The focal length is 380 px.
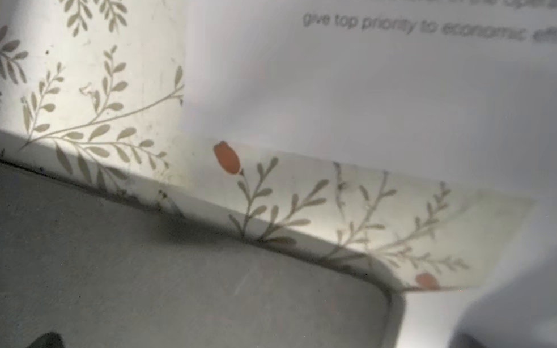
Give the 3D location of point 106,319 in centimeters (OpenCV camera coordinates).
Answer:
(-6.3, 4.9, 14.0)

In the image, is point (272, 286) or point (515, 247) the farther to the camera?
point (272, 286)

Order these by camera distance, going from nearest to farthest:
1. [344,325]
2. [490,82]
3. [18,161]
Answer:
[490,82] → [344,325] → [18,161]

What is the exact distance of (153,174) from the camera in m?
0.12

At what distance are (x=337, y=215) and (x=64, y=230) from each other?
0.10 metres

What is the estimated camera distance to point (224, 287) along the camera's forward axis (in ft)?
0.39

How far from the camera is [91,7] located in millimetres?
111

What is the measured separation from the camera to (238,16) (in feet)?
0.32

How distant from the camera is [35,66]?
4.86 inches

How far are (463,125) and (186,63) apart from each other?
0.07m

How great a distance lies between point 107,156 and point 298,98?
0.220 feet

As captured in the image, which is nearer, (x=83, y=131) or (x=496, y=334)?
(x=496, y=334)

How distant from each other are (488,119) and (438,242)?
0.098 ft

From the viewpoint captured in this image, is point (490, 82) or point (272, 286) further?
point (272, 286)

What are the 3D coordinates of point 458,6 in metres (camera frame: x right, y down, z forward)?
(0.039, -0.035, 0.083)

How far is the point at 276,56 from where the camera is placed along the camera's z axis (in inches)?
3.85

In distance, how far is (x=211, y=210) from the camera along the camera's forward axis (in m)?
0.12

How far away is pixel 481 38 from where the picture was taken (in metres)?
0.08

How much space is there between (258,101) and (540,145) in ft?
0.22

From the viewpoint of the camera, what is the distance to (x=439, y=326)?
0.10 metres

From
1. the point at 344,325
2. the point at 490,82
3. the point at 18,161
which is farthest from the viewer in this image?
the point at 18,161

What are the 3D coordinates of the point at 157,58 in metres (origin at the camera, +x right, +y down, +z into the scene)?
(-0.036, -0.032, 0.109)

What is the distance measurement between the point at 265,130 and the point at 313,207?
0.02 metres
